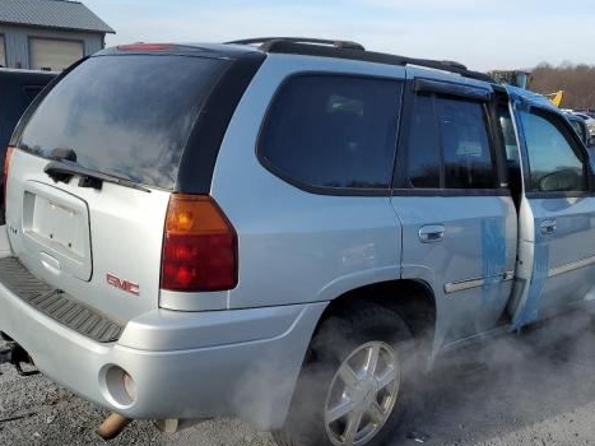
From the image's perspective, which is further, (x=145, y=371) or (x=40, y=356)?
(x=40, y=356)

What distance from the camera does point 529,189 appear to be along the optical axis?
11.6 ft

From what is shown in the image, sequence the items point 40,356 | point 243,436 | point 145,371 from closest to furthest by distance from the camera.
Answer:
point 145,371
point 40,356
point 243,436

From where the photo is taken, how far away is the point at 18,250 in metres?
3.16

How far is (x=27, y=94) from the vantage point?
230 inches

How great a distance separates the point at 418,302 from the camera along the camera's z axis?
117 inches

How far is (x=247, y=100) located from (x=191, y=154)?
31 centimetres

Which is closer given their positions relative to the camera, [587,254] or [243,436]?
[243,436]

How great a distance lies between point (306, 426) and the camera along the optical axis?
2.64 meters

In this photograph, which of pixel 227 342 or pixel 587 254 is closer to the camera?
pixel 227 342

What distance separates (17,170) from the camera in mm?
3169

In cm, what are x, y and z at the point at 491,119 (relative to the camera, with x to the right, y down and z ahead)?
(103, -55, 343)

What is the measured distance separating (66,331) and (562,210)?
276 centimetres

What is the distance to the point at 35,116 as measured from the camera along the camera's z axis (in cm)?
329

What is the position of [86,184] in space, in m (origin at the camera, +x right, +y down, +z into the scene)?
(-0.82, -0.15, 2.58)

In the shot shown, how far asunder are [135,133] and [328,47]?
91 cm

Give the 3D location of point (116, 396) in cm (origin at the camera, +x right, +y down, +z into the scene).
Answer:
(-65, 62, 235)

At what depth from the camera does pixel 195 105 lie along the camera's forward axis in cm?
240

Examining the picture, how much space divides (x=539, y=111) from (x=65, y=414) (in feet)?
10.2

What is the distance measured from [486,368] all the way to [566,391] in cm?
65

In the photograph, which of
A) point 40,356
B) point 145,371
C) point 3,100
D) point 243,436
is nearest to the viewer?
point 145,371

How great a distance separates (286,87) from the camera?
2529 millimetres

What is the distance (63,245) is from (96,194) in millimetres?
353
